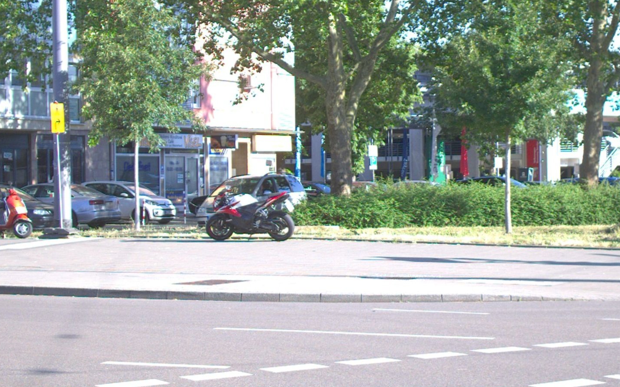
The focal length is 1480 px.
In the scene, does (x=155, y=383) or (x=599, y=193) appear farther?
(x=599, y=193)

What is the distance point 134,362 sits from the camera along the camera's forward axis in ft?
38.2

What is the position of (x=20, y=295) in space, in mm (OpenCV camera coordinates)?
(-3759, 1314, 19342)

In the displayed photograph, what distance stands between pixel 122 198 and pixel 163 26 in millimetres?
11799

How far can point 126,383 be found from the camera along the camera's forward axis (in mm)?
10728

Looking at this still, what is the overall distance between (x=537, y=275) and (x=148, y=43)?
1561 centimetres

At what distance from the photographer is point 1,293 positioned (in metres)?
19.6

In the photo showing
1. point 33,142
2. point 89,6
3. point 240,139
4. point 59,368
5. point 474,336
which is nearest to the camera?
point 59,368

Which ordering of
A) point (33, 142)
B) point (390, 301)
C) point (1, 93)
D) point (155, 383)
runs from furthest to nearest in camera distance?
point (33, 142)
point (1, 93)
point (390, 301)
point (155, 383)

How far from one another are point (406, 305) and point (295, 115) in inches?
2055

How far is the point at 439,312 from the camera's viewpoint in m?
16.2

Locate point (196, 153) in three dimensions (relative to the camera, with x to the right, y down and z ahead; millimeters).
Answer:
(-4756, -1651, 62227)

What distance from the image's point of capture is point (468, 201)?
4245 cm

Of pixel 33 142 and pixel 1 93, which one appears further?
pixel 33 142

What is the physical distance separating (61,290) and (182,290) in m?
1.80

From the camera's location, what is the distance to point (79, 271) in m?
23.3

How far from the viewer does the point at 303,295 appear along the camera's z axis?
18.7 m

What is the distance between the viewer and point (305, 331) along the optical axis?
1398 cm

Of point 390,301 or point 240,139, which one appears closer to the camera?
point 390,301

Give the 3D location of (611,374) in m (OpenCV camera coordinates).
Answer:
(2.16, 1.29, 10.61)

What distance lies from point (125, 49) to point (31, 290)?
14889 mm

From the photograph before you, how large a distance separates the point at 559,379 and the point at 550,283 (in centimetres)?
963

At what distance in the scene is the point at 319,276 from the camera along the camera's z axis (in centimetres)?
2156
